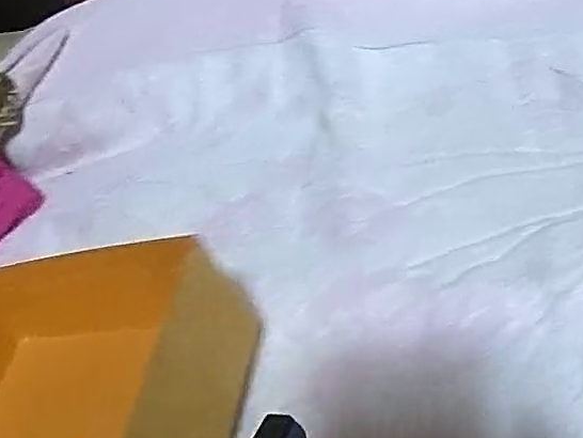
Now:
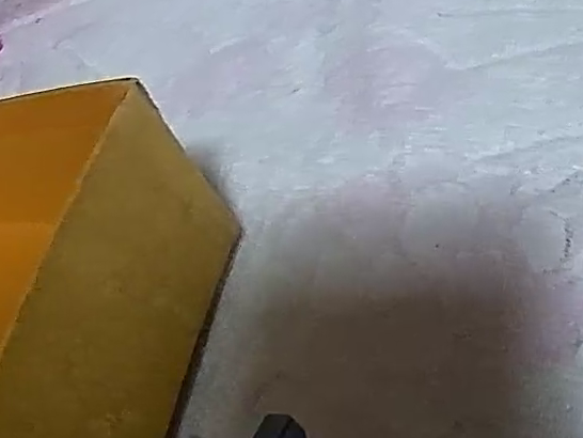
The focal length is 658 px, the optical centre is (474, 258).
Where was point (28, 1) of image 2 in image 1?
[58, 155]
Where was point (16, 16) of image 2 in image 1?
[49, 168]
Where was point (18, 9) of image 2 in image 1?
[50, 162]
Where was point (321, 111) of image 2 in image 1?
[310, 244]
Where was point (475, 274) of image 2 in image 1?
[409, 335]
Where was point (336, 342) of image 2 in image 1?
[330, 383]
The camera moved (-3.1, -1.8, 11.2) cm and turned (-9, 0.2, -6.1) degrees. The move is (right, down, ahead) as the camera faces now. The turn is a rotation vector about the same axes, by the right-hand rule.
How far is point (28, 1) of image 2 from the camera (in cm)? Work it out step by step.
In image 1: (58, 155)
Lens distortion: too large to triangulate
Depth ≈ 43.6 cm
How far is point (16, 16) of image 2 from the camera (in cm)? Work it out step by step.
In image 1: (49, 168)
Lens distortion: too large to triangulate
Depth ≈ 44.1 cm
